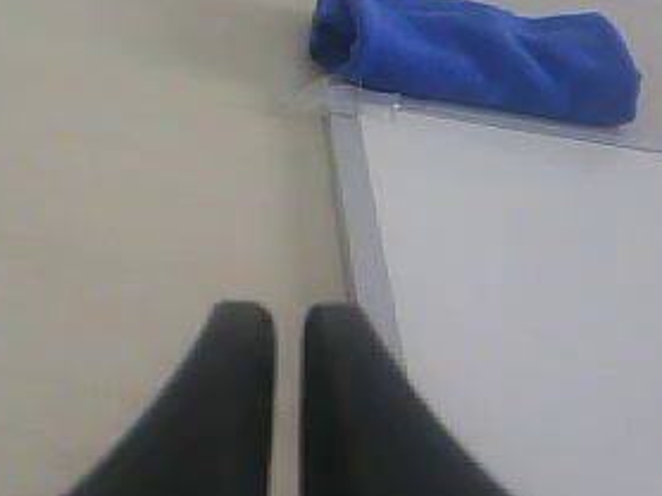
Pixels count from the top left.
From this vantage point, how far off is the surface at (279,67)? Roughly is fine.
Roughly 21 in.
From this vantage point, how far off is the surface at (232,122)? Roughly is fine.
Roughly 20 in.
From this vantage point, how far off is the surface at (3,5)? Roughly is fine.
Roughly 21 in.
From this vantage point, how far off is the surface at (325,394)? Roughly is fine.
Roughly 4 in.
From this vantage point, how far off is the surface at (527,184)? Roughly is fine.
Roughly 20 in.
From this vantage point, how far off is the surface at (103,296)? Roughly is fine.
Roughly 16 in.
